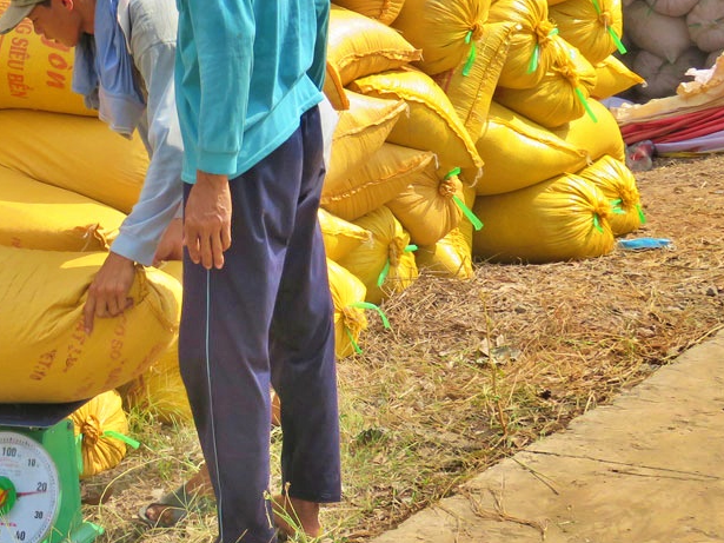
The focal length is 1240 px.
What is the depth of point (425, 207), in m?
4.164
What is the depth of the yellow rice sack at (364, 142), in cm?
377.0
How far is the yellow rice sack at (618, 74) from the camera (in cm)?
552.0
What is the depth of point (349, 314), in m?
3.451
